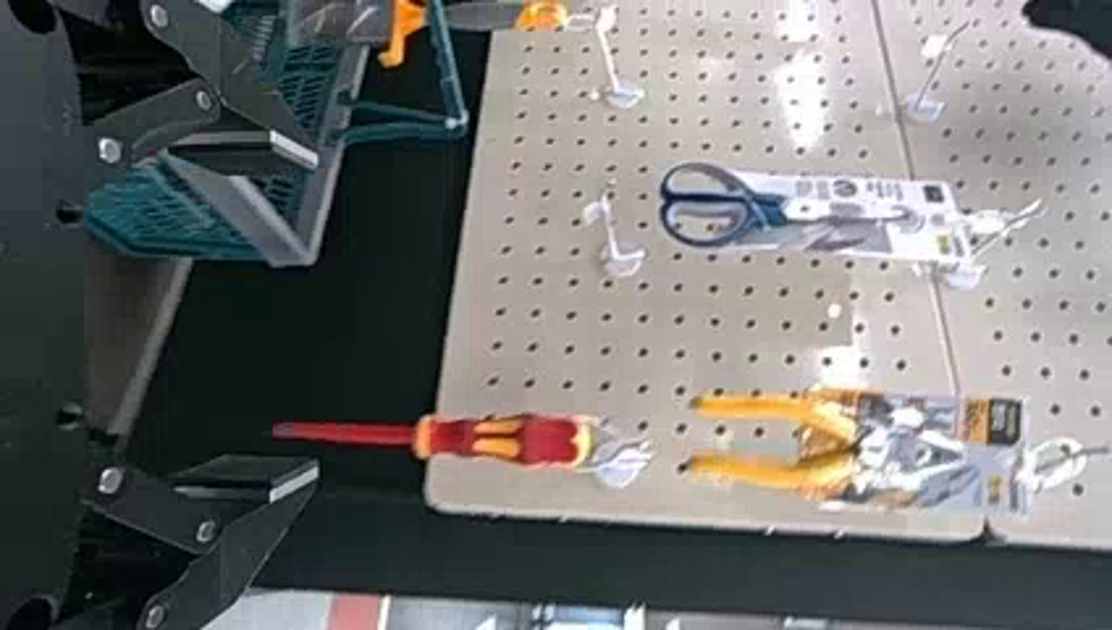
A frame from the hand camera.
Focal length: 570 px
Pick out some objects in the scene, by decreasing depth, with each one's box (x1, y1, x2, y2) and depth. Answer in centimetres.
1. white pegboard hook: [569, 5, 645, 110]; 54.6 cm
2. beige pegboard: [879, 0, 1112, 546]; 53.5 cm
3. white pegboard hook: [905, 21, 970, 123]; 53.5 cm
4. white pegboard hook: [582, 181, 648, 278]; 47.2 cm
5. beige pegboard: [427, 0, 981, 538]; 47.0 cm
6. teal basket: [84, 0, 467, 260]; 42.0 cm
7. white pegboard hook: [580, 420, 656, 488]; 41.6 cm
8. white pegboard hook: [1015, 438, 1112, 494]; 41.6 cm
9. white pegboard hook: [939, 200, 1046, 289]; 40.7 cm
10. dark blue scissors: [661, 163, 907, 252]; 39.8 cm
11. orange handled tool: [273, 415, 593, 467]; 32.9 cm

